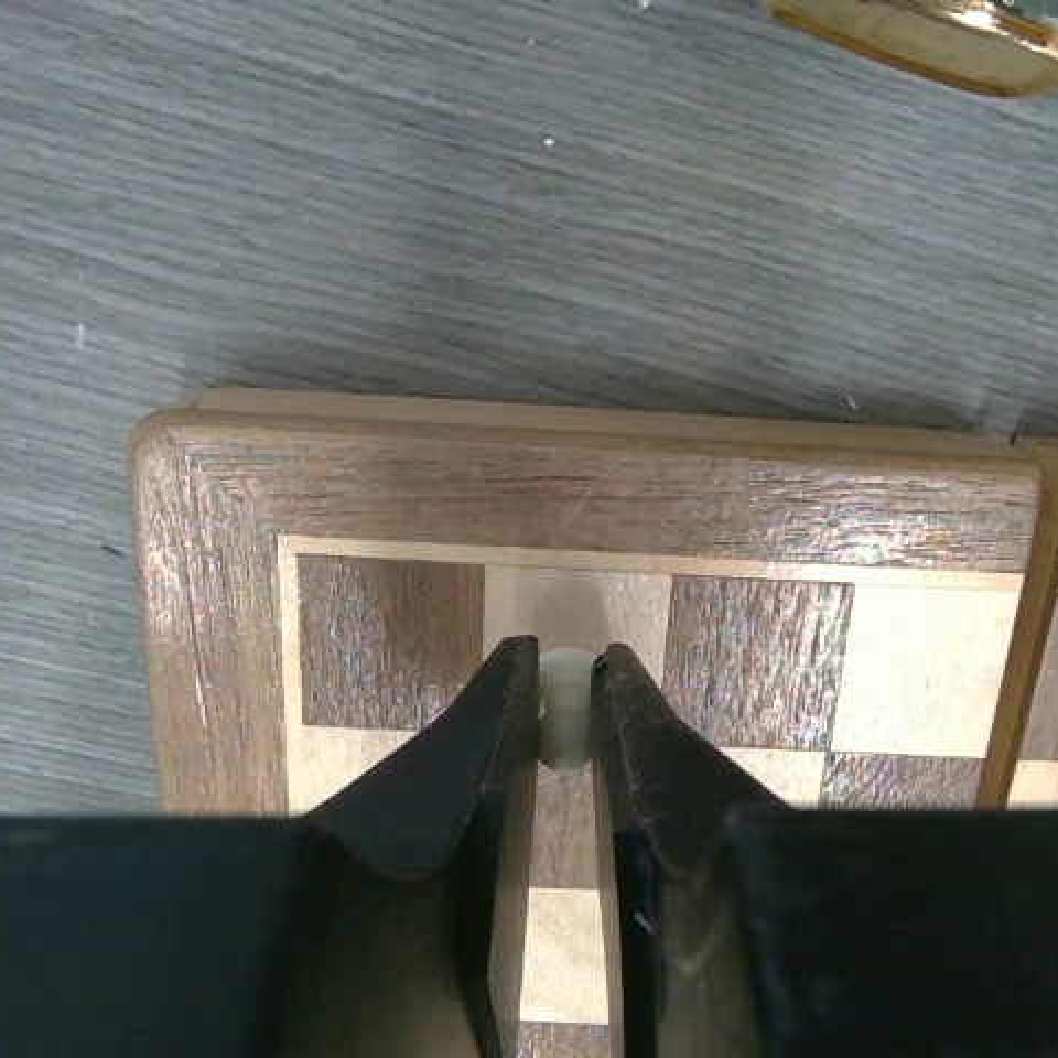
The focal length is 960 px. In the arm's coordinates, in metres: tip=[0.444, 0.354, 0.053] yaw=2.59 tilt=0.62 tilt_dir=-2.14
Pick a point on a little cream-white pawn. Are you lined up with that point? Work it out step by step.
Little cream-white pawn: at (567, 662)
Spot straight below the gripper: (559, 656)
Offset right in the picture ≈ 0.001 m
Offset up in the picture ≈ 0.000 m
Picture right, in the arm's axes = (cos(yaw), sin(yaw)) = (cos(2.59), sin(2.59)) = (-0.852, 0.524)
Picture up, in the arm's axes = (-sin(yaw), cos(yaw)) = (-0.524, -0.852)
Move = offset right × picture right + offset up × picture up = 0.001 × (-0.852, 0.524) + 0.000 × (-0.524, -0.852) = (-0.001, 0.001) m
New position = tip + move = (0.444, 0.354) + (-0.001, 0.001) = (0.443, 0.355) m
Length of the move = √((-0.001)² + 0.001²) = 0.001 m
Lined up (within 0.02 m)? 0.001 < 0.02, so yes
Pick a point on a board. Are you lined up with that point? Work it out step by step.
Board: at (373, 530)
Spot straight below the gripper: (559, 656)
Offset right in the picture ≈ -0.029 m
Offset up in the picture ≈ 0.019 m
Picture right, in the arm's axes = (cos(yaw), sin(yaw)) = (cos(2.59), sin(2.59)) = (-0.852, 0.524)
Picture up, in the arm's axes = (-sin(yaw), cos(yaw)) = (-0.524, -0.852)
Move = offset right × picture right + offset up × picture up = -0.029 × (-0.852, 0.524) + 0.019 × (-0.524, -0.852) = (0.015, -0.031) m
New position = tip + move = (0.444, 0.354) + (0.015, -0.031) = (0.459, 0.323) m
Length of the move = √(0.015² + (-0.031)²) = 0.034 m
Lined up (within 0.02 m)? 0.034 ≥ 0.02, so no
